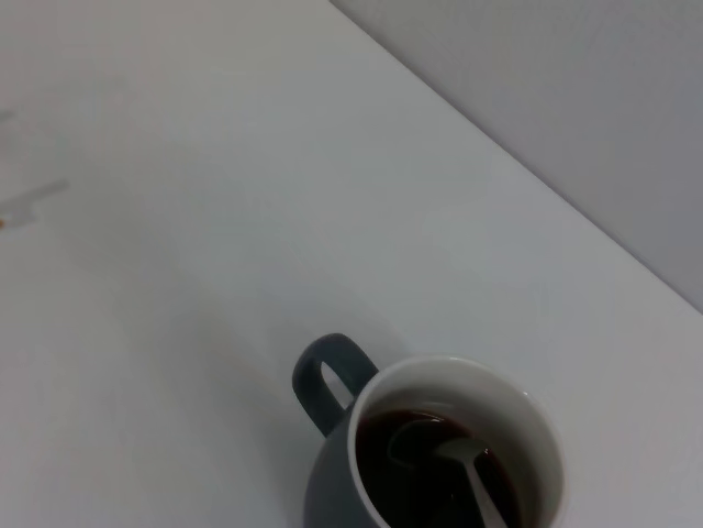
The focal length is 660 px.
What's the depth of the spot at pixel x=490, y=311 in this frame?
=> ~38.2 centimetres
Which is the more faraway one, the spot at pixel x=357, y=185 or the spot at pixel x=244, y=307?
=> the spot at pixel x=357, y=185
Who is nearer to the camera, the spot at pixel x=181, y=420 or the spot at pixel x=539, y=233?
=> the spot at pixel x=181, y=420
Could you figure out which of the spot at pixel x=45, y=439 and the spot at pixel x=48, y=244 is farther away?
=> the spot at pixel x=48, y=244
Compute the norm of the vector from the spot at pixel x=181, y=420 to the spot at pixel x=490, y=311.
=> ~17.9 centimetres
